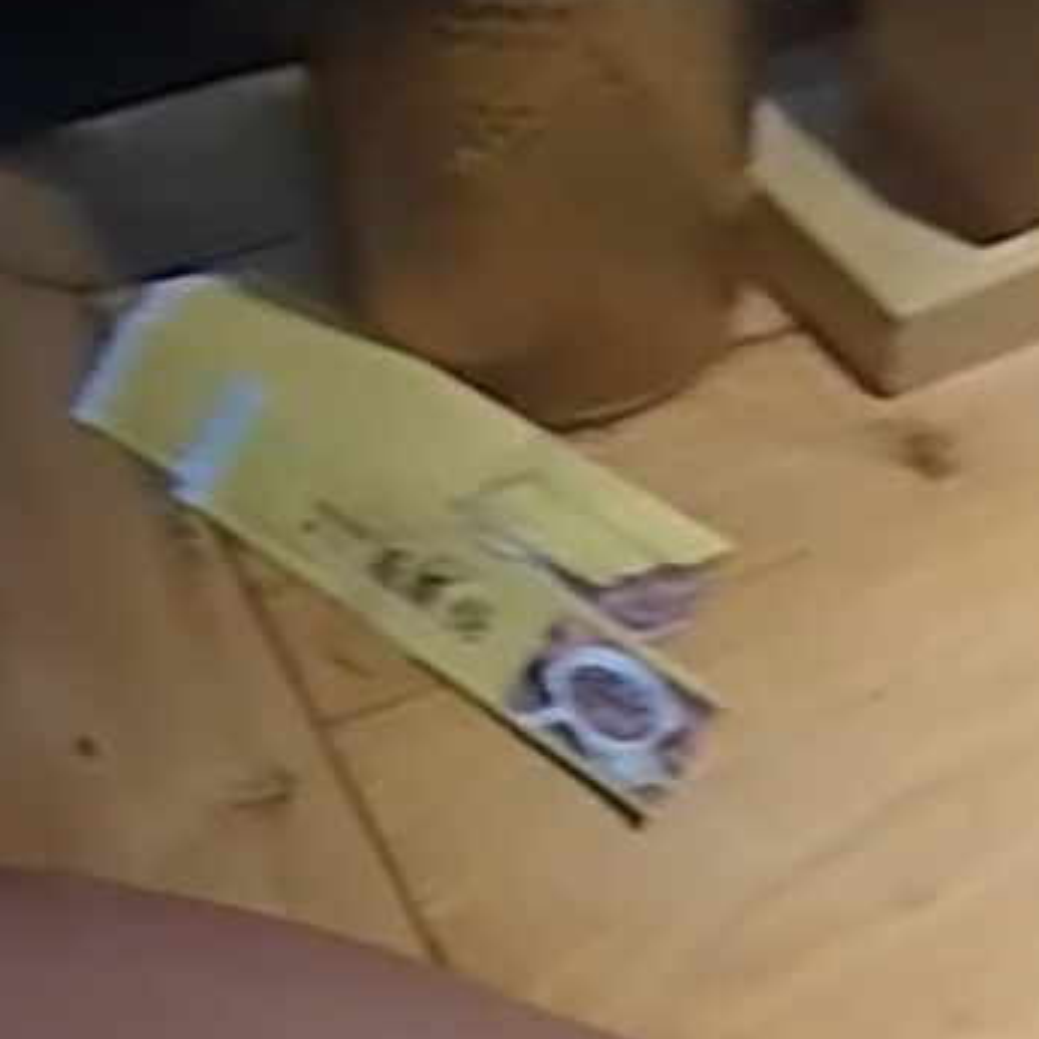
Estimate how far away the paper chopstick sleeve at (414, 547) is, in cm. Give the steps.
Edge pixels: (127, 302), (712, 711)
Real size ≈ 16.8 cm
Apparent size = √((712 - 127)² + (711 - 302)²) = 714 px
Focal length ≈ 2060 px
Depth = focal length · real size / apparent size = 2060 · 16.8 / 714 = 48.5 cm
